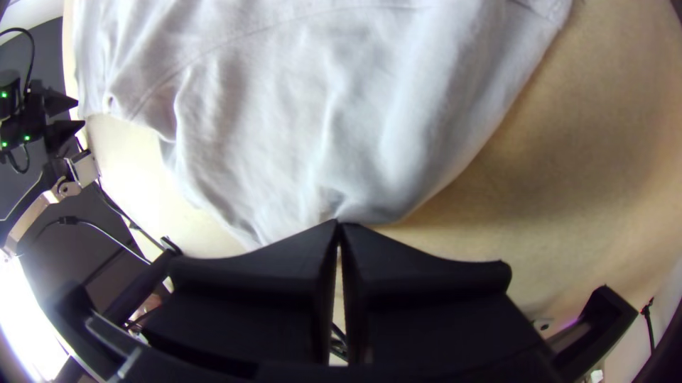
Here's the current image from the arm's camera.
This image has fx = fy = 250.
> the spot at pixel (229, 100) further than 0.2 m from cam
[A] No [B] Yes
A
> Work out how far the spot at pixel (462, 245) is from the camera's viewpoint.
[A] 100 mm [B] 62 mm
A
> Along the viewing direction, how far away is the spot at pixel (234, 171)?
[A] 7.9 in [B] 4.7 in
B
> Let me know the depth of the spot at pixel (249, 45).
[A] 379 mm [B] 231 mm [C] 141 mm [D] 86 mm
D
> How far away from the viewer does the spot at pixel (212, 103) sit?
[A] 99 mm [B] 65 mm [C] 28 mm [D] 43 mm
A
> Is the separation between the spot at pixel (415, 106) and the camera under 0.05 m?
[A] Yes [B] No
B
